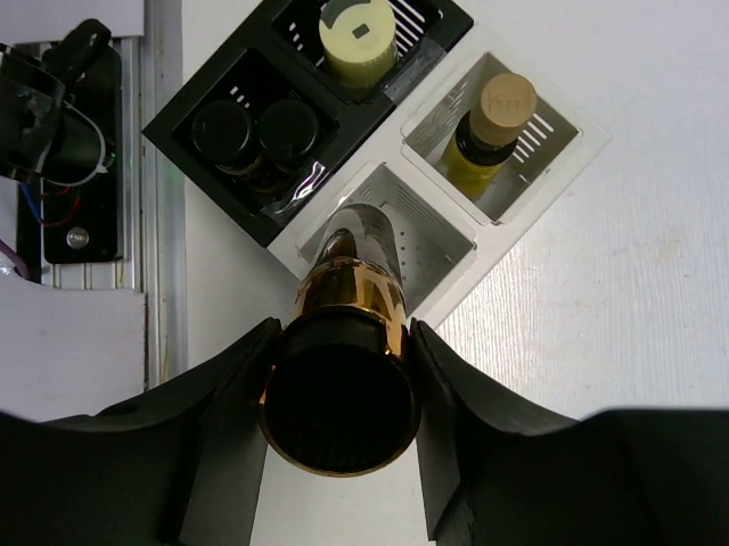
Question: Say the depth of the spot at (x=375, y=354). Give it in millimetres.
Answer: 112mm

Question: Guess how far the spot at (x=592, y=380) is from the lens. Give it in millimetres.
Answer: 382mm

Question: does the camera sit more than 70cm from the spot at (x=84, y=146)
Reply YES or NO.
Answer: NO

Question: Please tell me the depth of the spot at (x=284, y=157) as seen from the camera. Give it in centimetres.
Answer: 26.8cm

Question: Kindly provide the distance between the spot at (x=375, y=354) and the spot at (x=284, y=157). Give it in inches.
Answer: 7.4in

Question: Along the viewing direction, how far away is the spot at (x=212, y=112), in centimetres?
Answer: 27.1cm

